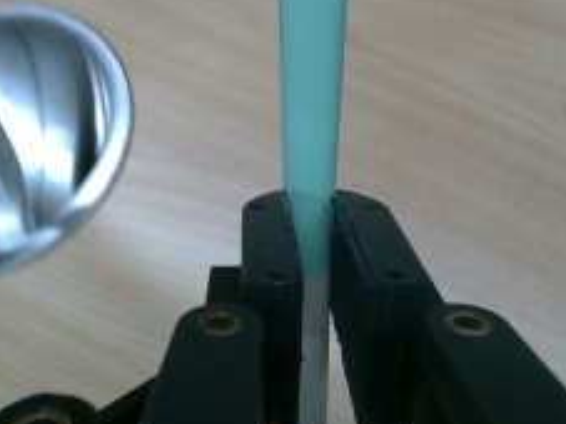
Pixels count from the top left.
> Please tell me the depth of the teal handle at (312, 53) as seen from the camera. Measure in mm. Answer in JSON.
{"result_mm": 87}
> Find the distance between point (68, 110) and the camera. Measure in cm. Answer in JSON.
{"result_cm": 25.7}
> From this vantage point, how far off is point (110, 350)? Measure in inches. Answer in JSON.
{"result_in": 8.7}
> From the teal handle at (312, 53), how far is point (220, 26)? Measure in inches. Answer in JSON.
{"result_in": 7.9}
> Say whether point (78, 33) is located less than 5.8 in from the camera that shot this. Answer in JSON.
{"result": false}
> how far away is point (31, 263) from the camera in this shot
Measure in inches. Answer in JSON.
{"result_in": 9.3}
